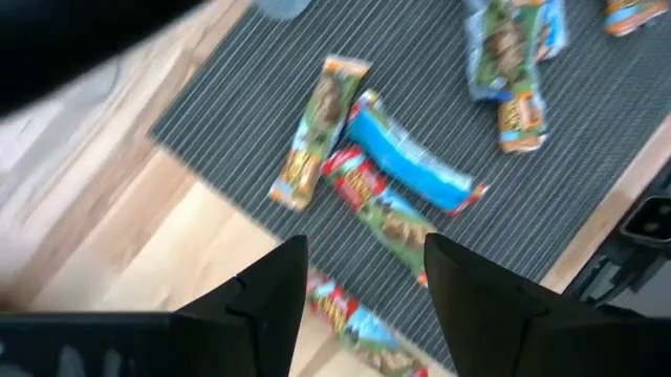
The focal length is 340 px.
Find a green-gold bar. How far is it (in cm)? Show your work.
Pixel: (319, 132)
Edge pixels: (286, 206), (349, 58)
Size in pixels = sqrt((349 - 286)**2 + (206 - 58)**2) = 161 px
Physical size ~ 14.0 cm
Depth = focal length * physical size / size in pixels = 340 * 14.0 / 161 = 29.6 cm
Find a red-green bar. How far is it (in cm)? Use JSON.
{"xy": [383, 214], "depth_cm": 28.5}
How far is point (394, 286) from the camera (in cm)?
30.2
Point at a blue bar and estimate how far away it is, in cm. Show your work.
Pixel: (413, 167)
Edge pixels: (351, 108), (467, 205)
Size in pixels = sqrt((467 - 351)**2 + (205 - 108)**2) = 151 px
Physical size ~ 12.6 cm
Depth = focal length * physical size / size in pixels = 340 * 12.6 / 151 = 28.4 cm
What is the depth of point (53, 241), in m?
0.292
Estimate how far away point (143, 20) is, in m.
0.293
